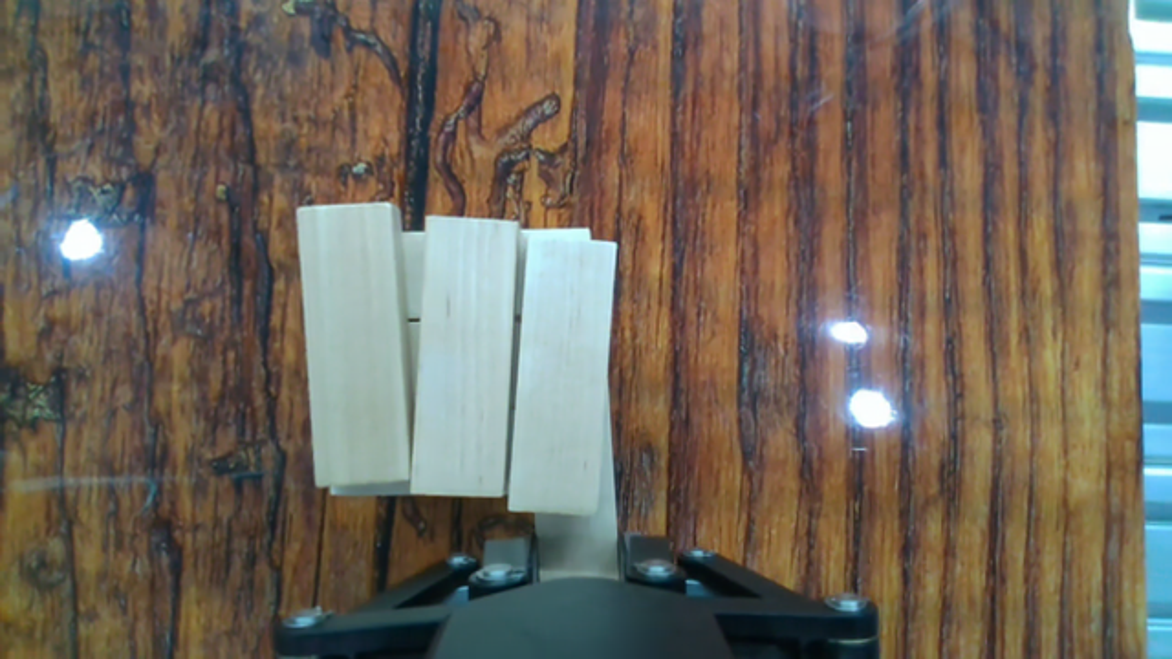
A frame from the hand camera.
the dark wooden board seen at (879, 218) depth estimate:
0.322 m.
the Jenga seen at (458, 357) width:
0.025 m.
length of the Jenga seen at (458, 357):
0.075 m.
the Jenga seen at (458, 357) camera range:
0.224 m.
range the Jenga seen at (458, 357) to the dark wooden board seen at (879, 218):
0.184 m.
